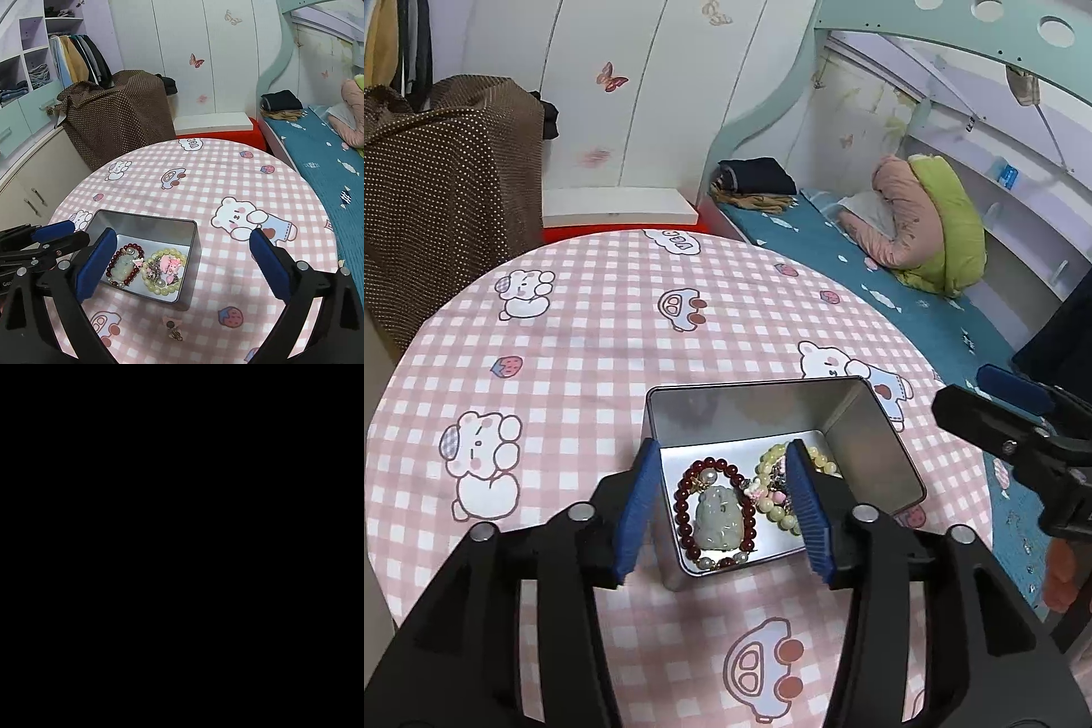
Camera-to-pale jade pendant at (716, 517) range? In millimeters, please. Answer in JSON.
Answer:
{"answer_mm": 190}
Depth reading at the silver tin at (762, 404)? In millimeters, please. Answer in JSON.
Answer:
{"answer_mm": 207}
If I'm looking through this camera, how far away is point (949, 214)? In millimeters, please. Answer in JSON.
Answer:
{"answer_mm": 1124}
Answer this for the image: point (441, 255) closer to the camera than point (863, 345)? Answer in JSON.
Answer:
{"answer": false}
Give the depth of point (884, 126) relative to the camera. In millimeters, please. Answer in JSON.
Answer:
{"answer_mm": 1448}
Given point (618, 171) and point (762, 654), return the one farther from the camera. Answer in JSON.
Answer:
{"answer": "point (618, 171)"}
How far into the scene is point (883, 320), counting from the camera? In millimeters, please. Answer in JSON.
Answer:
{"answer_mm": 419}
